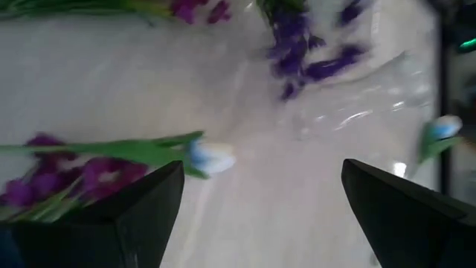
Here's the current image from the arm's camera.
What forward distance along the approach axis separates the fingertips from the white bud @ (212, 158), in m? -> 0.103 m
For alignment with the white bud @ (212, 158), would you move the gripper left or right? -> Left
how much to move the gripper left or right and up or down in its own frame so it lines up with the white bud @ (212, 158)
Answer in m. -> Left: 0.033 m, then down: 0.043 m
